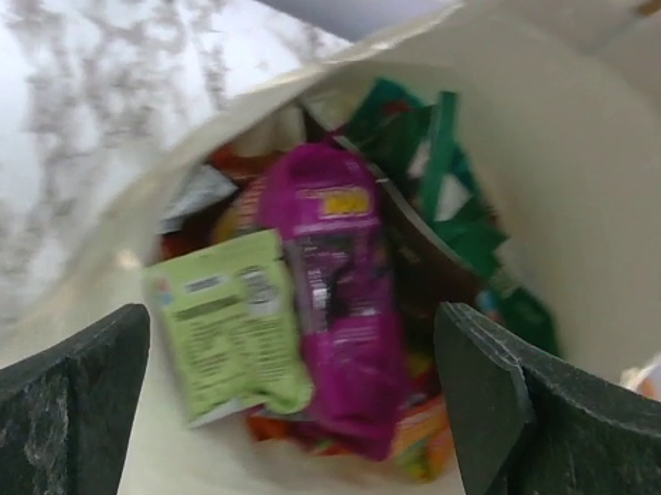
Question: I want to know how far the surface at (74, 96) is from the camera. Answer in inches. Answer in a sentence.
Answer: The surface at (74, 96) lies at roughly 16.1 in from the camera.

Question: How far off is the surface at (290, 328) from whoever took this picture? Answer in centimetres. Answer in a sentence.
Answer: From the viewpoint of this photo, the surface at (290, 328) is 29.1 cm away.

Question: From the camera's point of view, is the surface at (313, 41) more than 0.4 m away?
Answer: Yes.

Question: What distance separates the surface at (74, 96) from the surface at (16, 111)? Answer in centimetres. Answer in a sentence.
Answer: The real-world distance between the surface at (74, 96) and the surface at (16, 111) is approximately 4.5 cm.

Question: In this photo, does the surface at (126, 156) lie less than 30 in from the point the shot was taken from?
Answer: Yes.

